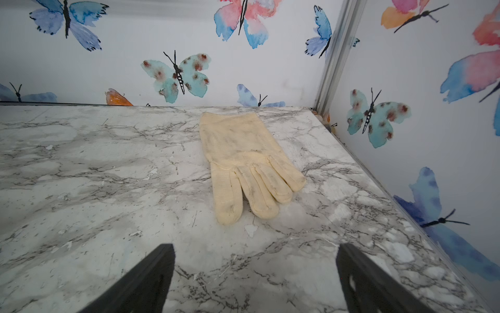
<question>Compute the distance along the gripper's forward axis from the finger tips to the cream glove. Report lengths in cm.</question>
<answer>17 cm</answer>
<question>Which way should the end effector shift to line up with the cream glove, left or right?</question>
<answer>left</answer>
